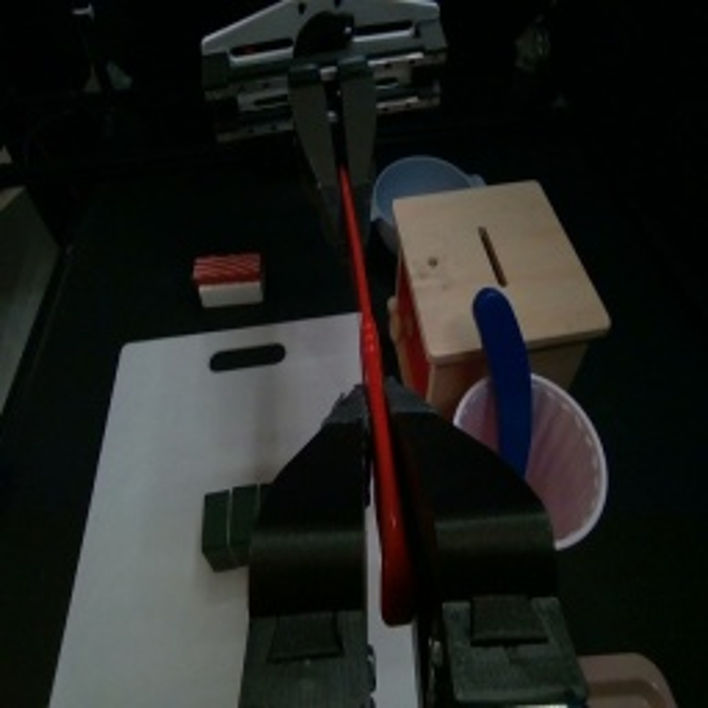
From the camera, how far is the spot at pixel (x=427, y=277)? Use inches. 13.1
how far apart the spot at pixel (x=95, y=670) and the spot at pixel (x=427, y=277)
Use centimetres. 32.2
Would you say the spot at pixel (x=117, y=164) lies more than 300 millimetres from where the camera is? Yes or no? Yes.
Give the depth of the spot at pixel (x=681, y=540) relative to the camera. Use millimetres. 354
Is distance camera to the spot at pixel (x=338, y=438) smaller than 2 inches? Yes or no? No.
